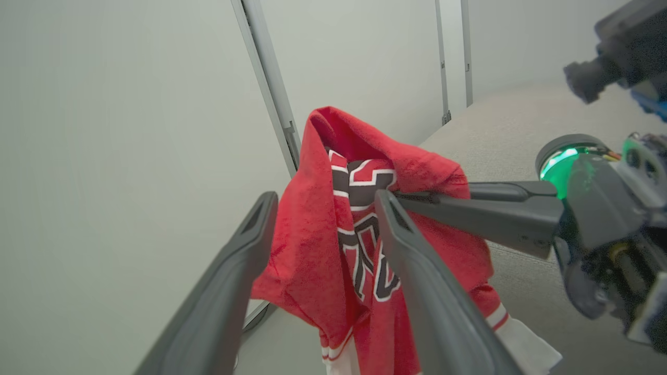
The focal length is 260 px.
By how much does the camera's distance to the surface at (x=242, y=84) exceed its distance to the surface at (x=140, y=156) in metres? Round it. 0.14 m
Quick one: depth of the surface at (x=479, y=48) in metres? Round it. 1.34 m
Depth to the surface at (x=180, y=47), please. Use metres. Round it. 0.50 m
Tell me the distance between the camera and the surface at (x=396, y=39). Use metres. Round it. 1.06 m
